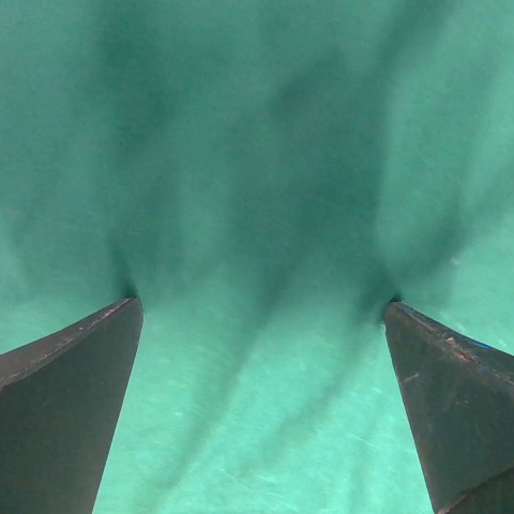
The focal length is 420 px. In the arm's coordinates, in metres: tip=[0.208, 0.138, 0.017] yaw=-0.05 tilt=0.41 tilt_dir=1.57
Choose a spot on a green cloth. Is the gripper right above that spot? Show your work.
Green cloth: at (286, 163)
Where the gripper would land: (261, 305)
Offset right in the picture ≈ 0.007 m
Offset up in the picture ≈ 0.051 m
Picture right, in the arm's axes = (cos(yaw), sin(yaw)) = (cos(-0.05), sin(-0.05)) = (0.999, -0.050)
Picture up, in the arm's axes = (-sin(yaw), cos(yaw)) = (0.050, 0.999)
Move = offset right * picture right + offset up * picture up = 0.007 * (0.999, -0.050) + 0.051 * (0.050, 0.999) = (0.010, 0.051) m
New position = tip + move = (0.208, 0.138) + (0.010, 0.051) = (0.218, 0.189) m
Length of the move = sqrt(0.010^2 + 0.051^2) = 0.052 m
Lined up (within 0.02 m)? 0.052 >= 0.02, so no
